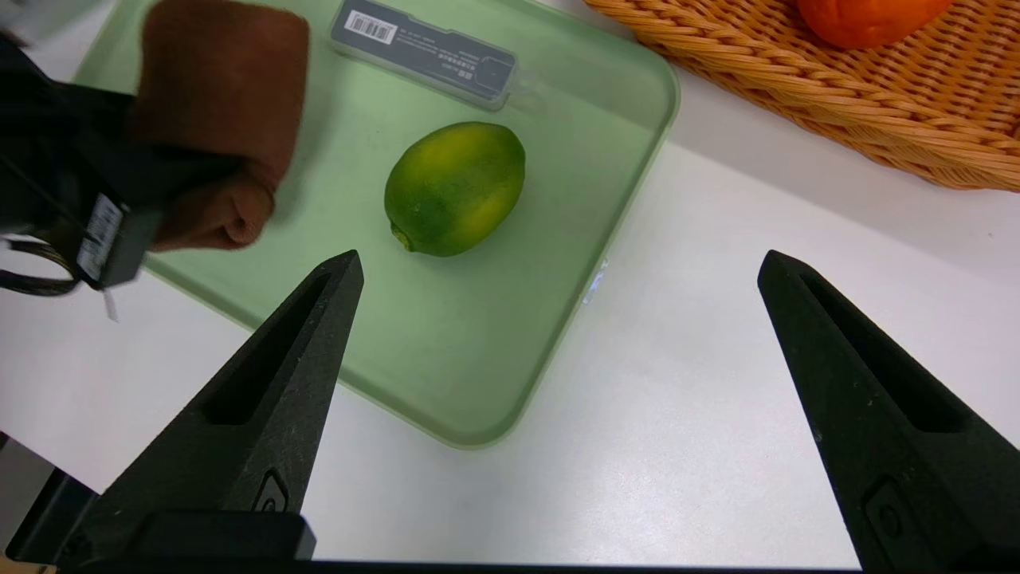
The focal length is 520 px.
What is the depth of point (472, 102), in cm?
33.2
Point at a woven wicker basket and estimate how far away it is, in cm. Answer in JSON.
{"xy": [901, 100], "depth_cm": 22.7}
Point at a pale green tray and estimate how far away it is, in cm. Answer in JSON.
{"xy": [462, 320], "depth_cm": 32.1}
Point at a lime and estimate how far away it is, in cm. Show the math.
Position in the image: (455, 184)
Opposite edges: (395, 235), (515, 137)
Span in the image = √((515 - 395)² + (235 - 137)²) = 155 px
Real span ≈ 8.6 cm
Depth = focal length · real span / span in the image = 520 · 8.6 / 155 = 28.9 cm
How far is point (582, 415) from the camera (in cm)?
30.8
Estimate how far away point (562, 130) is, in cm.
33.0
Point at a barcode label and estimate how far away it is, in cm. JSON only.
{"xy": [104, 224], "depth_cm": 20.0}
